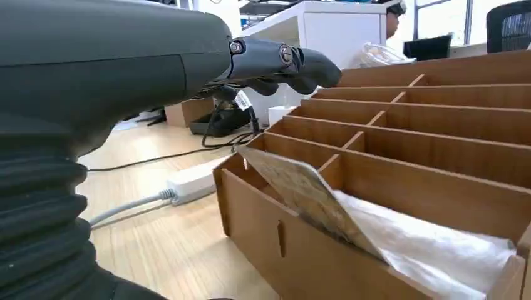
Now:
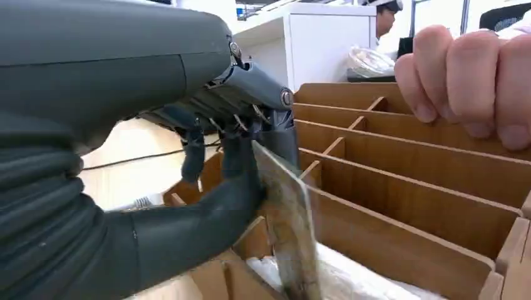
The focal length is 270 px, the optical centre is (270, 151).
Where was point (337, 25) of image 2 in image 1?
[349, 23]
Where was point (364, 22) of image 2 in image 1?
[374, 20]
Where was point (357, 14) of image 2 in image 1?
[368, 11]
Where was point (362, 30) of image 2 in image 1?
[373, 28]
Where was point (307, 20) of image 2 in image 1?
[321, 18]
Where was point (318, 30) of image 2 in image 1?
[331, 28]
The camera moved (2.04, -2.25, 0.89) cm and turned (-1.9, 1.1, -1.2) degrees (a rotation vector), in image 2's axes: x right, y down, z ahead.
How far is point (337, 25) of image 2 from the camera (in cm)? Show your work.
Same point in image 1: (349, 23)
Lens distortion: small
Without the rotation = (349, 23) rotated by (1.9, -1.1, 1.2) degrees = (347, 14)
Shift in y = 14 − 25 = -11 px
Pixels from centre = 14 − 151 = -137 px
Depth = (focal length × move down − pixels from centre × move ahead) / shift = (270 × (-2.25) − (-137) × 0.89) / (-11) = (-607.5 − (-121.93)) / (-11) = -485.57 / (-11) = 44.1 cm
